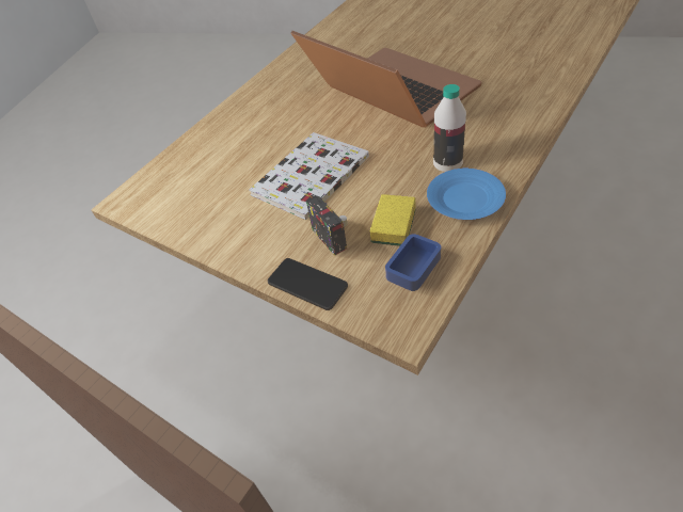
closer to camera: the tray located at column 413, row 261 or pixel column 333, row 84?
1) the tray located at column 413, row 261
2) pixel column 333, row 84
1) the tray located at column 413, row 261
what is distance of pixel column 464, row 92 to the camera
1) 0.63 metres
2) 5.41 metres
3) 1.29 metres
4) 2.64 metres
3) 1.29 metres
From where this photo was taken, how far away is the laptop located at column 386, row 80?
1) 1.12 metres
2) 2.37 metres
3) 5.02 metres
1) 1.12 metres
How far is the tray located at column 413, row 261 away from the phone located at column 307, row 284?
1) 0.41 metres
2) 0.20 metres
2) 0.20 metres
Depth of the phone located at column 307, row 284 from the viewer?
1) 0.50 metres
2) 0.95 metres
2) 0.95 metres
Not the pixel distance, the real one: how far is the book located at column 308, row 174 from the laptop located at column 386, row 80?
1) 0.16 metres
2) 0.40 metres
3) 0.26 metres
3) 0.26 metres
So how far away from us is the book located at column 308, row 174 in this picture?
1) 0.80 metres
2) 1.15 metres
2) 1.15 metres
